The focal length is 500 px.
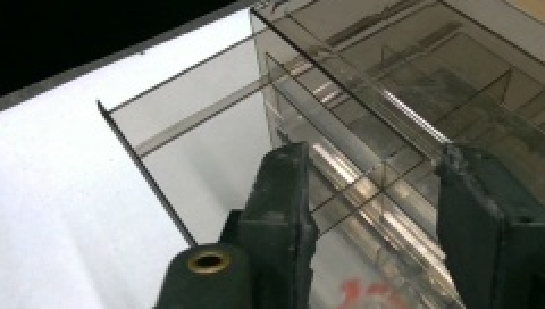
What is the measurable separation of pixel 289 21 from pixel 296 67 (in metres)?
0.018

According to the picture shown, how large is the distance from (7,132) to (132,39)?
2.851 feet

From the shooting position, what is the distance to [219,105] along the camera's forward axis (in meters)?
0.210

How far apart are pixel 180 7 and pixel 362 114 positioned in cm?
107.8

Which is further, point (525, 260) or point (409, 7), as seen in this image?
point (409, 7)

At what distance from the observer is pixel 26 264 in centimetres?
26.0

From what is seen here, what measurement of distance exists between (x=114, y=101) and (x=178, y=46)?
0.062 m

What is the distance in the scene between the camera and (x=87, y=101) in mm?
333

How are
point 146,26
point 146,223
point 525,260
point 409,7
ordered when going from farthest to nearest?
point 146,26 → point 146,223 → point 409,7 → point 525,260

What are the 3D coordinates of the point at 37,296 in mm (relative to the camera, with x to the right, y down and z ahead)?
(-110, 67, 247)

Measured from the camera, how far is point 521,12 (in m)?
0.230

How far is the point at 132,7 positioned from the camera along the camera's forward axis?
43.11 inches

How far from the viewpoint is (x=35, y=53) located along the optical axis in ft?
3.410

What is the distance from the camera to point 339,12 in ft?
0.706

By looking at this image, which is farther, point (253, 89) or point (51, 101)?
point (51, 101)

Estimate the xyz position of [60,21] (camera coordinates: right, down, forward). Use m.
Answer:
(-0.413, -0.262, 1.027)

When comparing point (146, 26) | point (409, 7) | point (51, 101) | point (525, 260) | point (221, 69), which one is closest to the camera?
point (525, 260)

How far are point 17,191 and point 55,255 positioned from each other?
0.175 feet

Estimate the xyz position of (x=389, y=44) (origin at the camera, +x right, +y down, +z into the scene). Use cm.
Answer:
(5.6, -5.3, 23.2)

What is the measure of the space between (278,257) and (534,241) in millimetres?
36

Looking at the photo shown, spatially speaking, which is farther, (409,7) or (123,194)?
(123,194)

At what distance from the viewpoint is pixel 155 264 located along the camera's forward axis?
0.249m

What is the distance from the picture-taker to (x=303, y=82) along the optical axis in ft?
0.626
